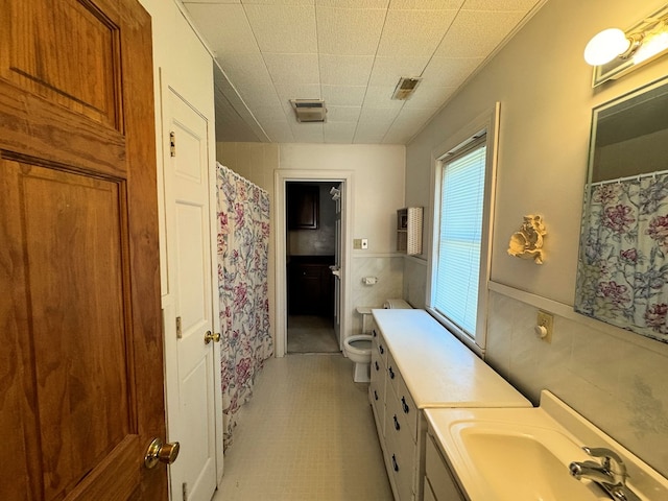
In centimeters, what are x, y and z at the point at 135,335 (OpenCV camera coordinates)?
(-48, 20, 72)

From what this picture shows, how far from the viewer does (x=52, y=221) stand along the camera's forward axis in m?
0.52

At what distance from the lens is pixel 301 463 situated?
6.16 feet

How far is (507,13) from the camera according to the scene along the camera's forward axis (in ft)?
4.15

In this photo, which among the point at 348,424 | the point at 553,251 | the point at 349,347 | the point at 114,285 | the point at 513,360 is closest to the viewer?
the point at 114,285

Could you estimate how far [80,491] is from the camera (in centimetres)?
57

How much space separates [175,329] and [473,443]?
118cm

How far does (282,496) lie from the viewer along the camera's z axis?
65.2 inches

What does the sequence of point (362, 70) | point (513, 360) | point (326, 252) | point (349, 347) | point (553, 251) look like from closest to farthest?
point (553, 251) < point (513, 360) < point (362, 70) < point (349, 347) < point (326, 252)

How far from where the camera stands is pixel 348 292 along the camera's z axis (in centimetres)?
330

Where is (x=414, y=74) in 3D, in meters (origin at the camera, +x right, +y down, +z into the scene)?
(0.48, -1.03, 1.77)

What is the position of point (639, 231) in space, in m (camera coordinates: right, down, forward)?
(0.83, -0.05, 0.82)

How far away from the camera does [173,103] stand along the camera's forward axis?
1209 mm

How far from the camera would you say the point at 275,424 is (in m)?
2.25

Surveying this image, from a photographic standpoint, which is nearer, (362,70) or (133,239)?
(133,239)

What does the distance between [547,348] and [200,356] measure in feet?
4.98

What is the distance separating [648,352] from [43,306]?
1.37m

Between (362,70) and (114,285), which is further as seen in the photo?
(362,70)

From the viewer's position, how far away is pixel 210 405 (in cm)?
159

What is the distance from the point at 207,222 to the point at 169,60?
71 centimetres

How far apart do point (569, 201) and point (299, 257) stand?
431 cm

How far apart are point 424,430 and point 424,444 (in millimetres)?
56

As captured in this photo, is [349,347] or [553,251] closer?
[553,251]
